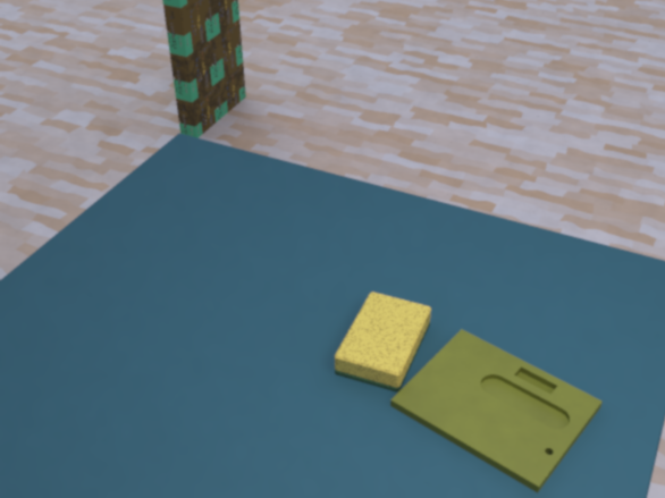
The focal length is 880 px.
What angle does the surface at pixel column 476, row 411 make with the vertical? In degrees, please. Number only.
90
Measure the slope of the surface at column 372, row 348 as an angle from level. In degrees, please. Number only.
0
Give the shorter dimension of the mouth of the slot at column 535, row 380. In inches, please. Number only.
0.6
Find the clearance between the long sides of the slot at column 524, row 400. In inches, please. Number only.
1.1
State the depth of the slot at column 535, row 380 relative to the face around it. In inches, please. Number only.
0.3
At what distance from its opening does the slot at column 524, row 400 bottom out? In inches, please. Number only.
0.2
